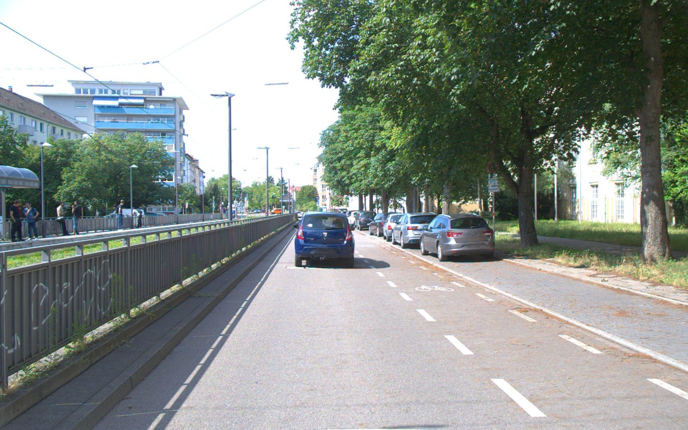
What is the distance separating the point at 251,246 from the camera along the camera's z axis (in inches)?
822

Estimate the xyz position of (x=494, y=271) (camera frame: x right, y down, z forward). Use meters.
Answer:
(3.92, 1.39, 15.28)

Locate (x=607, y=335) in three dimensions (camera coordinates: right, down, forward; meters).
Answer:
(3.41, 1.48, 7.57)

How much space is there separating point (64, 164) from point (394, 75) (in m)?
54.7

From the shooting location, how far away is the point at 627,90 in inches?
549

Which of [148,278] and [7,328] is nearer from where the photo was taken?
[7,328]

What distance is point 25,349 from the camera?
447 centimetres

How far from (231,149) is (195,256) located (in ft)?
23.4

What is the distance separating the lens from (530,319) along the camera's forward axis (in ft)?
28.6

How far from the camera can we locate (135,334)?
6639 millimetres

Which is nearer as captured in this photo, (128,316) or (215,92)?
(128,316)

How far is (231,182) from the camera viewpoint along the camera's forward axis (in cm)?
1712

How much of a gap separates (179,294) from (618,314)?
21.9 feet

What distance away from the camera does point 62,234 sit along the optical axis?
31.8 metres

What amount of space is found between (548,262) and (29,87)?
27.8 meters

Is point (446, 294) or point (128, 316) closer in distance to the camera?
point (128, 316)

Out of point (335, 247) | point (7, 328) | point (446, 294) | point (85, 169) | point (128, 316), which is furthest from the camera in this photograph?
point (85, 169)

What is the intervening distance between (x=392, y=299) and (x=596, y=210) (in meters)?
47.6

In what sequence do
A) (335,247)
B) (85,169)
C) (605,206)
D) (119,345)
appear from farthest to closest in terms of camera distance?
(85,169) > (605,206) > (335,247) > (119,345)

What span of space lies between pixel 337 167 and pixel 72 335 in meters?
61.0

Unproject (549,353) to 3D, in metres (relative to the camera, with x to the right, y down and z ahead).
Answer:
(2.30, 1.48, 6.57)

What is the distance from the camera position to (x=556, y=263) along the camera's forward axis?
1590 cm

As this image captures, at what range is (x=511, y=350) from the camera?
6.67 metres
